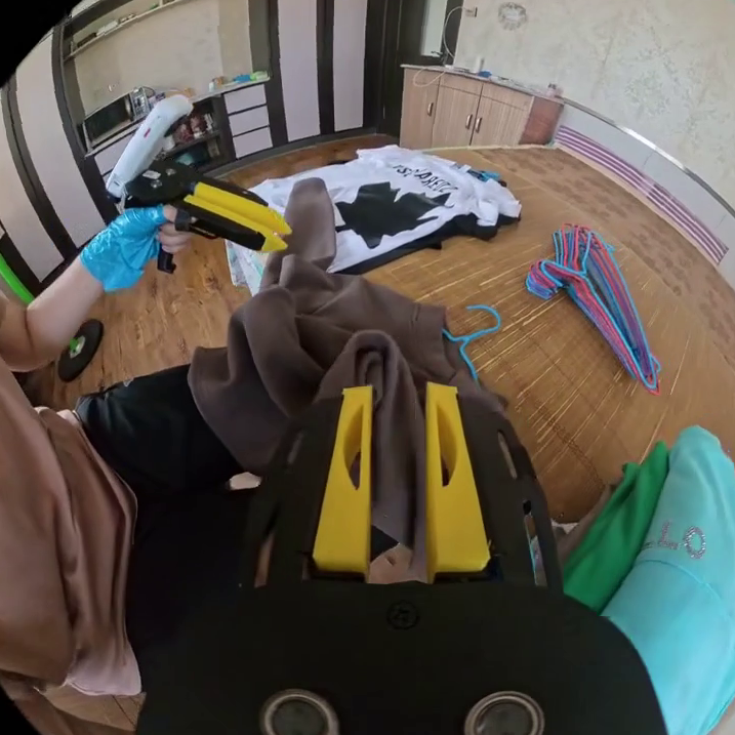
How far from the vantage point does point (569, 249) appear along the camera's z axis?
0.625 metres

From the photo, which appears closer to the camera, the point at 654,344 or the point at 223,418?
the point at 223,418

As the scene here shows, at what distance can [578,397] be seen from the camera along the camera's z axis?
0.463 metres

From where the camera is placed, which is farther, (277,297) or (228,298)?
(228,298)

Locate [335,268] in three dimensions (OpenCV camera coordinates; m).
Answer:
(-0.074, -0.224, 0.632)

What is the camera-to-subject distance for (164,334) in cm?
142.4

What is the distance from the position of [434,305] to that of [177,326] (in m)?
1.513

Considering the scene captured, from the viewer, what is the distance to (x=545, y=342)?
530 millimetres

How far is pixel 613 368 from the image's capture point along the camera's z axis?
19.66 inches

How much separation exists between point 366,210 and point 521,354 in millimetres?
572

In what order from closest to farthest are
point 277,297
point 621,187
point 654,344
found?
point 277,297
point 654,344
point 621,187

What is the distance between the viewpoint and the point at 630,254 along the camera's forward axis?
2.535ft

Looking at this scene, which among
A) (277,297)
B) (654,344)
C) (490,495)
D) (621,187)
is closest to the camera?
(490,495)

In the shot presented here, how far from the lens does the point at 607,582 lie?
141 millimetres

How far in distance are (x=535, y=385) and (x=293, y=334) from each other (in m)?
0.431

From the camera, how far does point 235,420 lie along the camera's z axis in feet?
1.330

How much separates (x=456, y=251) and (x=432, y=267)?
102 millimetres

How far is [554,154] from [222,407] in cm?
234.1

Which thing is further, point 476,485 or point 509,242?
point 509,242

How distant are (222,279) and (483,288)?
156.8cm

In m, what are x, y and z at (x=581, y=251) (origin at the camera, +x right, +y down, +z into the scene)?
(0.568, -0.330, 0.608)

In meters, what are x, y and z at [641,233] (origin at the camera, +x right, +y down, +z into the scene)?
(1.299, -0.703, 0.902)

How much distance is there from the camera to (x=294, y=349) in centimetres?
39.1
